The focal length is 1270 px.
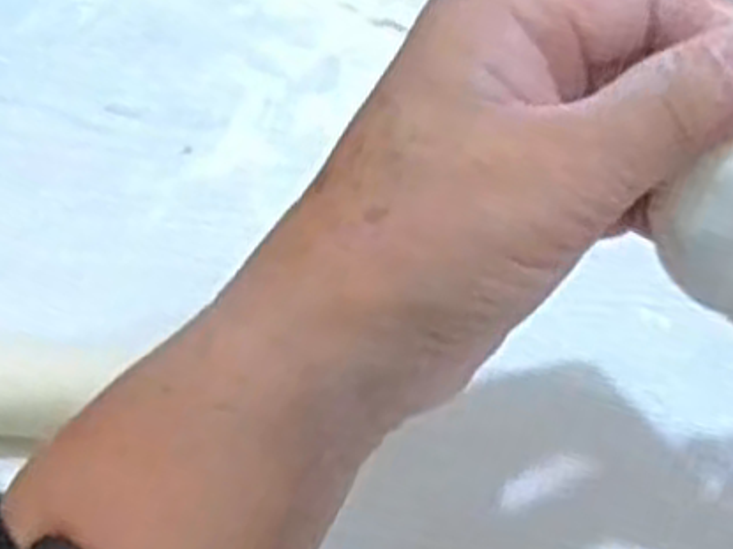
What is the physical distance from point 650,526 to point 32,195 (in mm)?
240

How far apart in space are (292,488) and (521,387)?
0.130m

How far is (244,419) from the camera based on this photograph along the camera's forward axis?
260 mm

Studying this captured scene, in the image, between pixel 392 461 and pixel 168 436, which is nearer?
pixel 168 436

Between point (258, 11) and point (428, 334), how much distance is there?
27.4 cm

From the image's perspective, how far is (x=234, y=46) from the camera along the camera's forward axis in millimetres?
492

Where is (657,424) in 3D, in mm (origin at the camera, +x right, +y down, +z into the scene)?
(86, 44, 370)

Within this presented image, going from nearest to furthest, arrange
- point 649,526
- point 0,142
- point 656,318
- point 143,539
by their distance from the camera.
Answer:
point 143,539, point 649,526, point 656,318, point 0,142

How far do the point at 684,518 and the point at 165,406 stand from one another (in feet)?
0.537

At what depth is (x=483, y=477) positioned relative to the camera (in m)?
0.362

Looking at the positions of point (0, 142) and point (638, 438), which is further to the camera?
point (0, 142)

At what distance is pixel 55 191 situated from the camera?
0.450m

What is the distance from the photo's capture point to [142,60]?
493mm

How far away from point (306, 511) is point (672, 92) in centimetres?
11.8

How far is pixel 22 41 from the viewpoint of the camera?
506mm

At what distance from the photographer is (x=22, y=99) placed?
1.589 feet

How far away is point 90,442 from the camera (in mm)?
266

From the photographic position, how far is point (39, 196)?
44.8 centimetres

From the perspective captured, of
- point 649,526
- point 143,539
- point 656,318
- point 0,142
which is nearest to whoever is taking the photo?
point 143,539

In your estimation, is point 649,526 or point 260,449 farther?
point 649,526

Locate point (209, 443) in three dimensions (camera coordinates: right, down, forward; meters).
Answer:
(-0.032, 0.034, 0.259)

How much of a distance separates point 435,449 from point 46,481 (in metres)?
0.132

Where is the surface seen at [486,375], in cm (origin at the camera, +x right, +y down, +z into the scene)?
(3.6, 3.0, 38.2)
